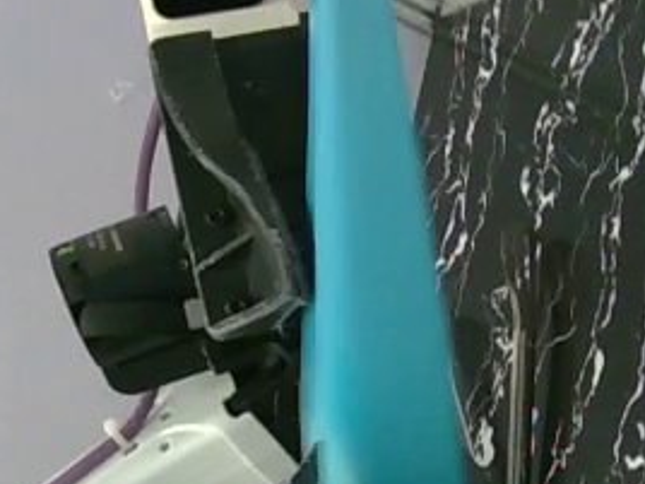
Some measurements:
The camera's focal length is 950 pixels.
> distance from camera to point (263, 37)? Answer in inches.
13.1 inches
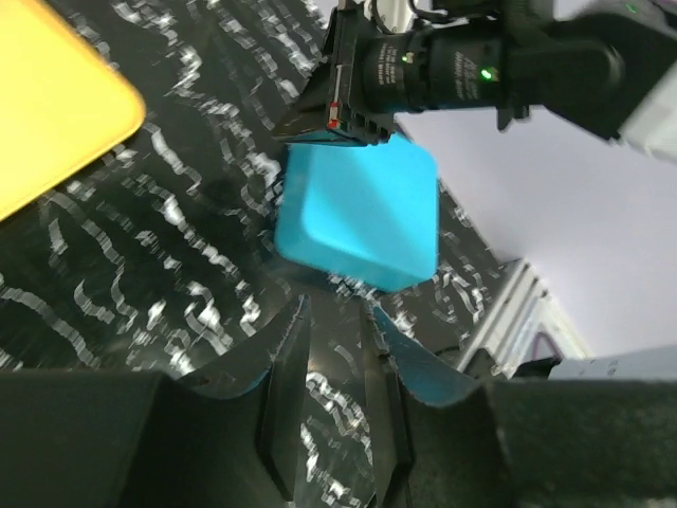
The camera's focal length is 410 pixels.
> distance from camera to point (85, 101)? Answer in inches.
15.3 inches
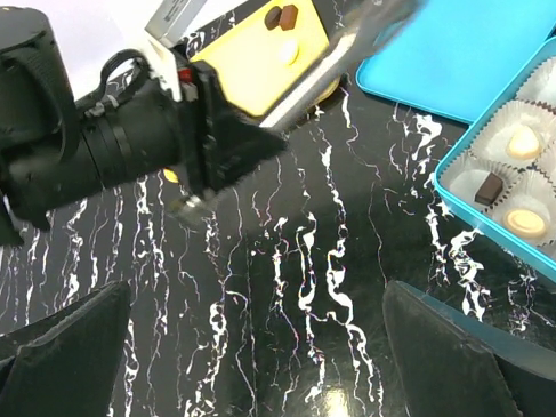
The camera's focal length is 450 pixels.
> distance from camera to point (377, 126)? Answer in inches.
22.0 inches
